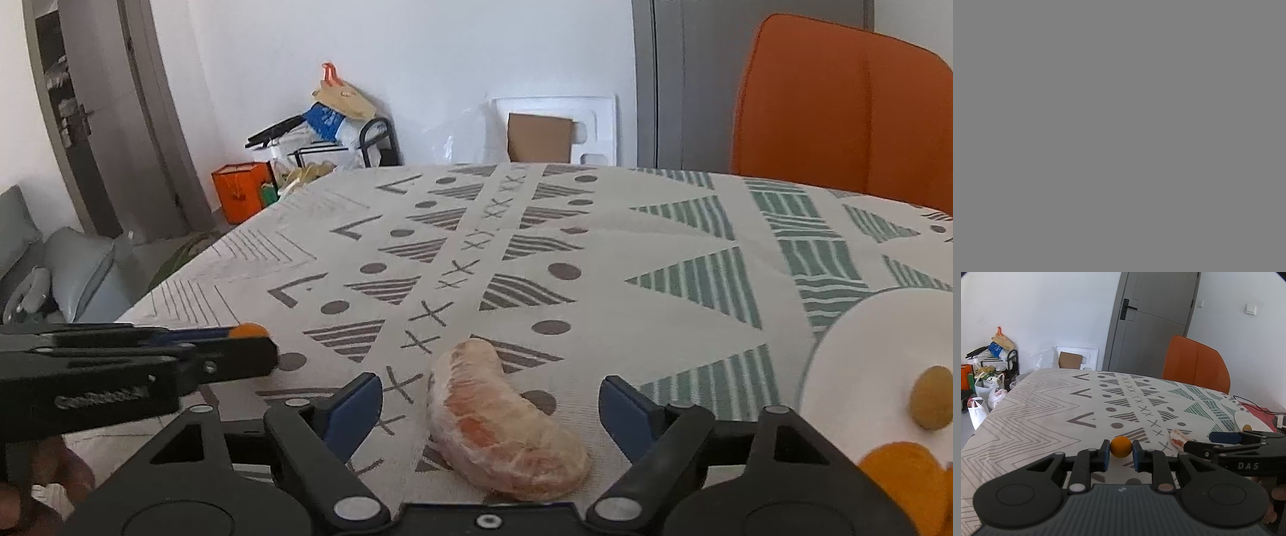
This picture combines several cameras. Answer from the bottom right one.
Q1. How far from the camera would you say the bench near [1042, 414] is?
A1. About 21.5 cm

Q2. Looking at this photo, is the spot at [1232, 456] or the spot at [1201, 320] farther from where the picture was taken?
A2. The spot at [1201, 320]

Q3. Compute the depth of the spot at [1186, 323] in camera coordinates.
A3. About 143.7 cm

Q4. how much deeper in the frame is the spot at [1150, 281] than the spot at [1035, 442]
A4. About 96.6 cm

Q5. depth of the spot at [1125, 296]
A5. About 120.6 cm

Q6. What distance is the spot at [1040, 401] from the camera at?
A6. About 24.4 cm

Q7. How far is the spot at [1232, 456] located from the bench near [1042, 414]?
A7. About 25.4 cm

